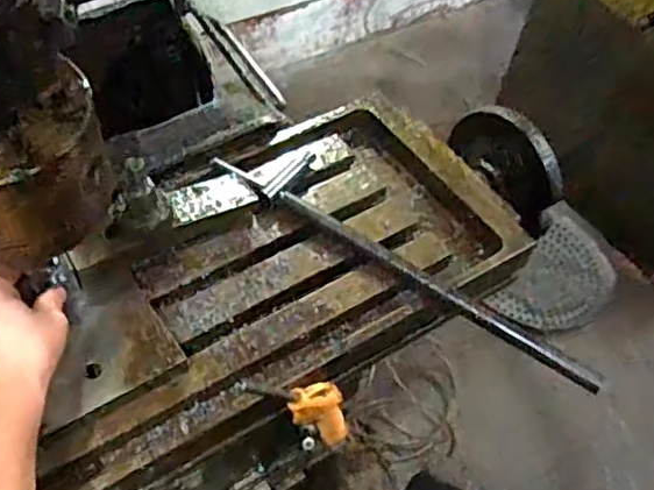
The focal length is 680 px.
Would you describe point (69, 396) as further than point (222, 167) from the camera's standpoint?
No

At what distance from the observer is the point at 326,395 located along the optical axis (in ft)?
1.789

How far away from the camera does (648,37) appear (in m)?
1.632

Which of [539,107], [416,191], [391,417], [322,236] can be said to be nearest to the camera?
[322,236]

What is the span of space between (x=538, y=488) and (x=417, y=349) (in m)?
0.384

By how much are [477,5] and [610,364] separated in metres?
1.389

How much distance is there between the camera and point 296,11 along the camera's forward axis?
2136mm

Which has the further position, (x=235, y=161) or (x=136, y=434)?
(x=235, y=161)

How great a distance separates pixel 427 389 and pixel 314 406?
0.988 meters

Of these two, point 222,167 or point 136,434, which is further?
point 222,167

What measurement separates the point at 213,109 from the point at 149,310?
229mm

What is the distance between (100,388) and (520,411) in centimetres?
118.6

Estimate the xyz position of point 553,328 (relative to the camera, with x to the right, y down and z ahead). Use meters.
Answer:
(0.551, 0.212, 1.696)

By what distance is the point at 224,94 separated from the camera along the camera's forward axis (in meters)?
0.677

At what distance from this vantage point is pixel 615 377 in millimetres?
1678

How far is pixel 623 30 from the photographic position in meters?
1.660

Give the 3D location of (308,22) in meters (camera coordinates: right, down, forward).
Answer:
(-0.061, -0.655, 2.169)

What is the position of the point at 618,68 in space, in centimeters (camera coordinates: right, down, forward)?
(69.1, -41.0, 174.6)

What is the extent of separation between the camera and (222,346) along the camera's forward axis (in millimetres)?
537

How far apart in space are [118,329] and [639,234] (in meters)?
1.731

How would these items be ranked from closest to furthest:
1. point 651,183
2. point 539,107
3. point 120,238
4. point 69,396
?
point 69,396, point 120,238, point 651,183, point 539,107

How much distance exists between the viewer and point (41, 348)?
43.5cm

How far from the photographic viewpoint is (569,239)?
1860 millimetres
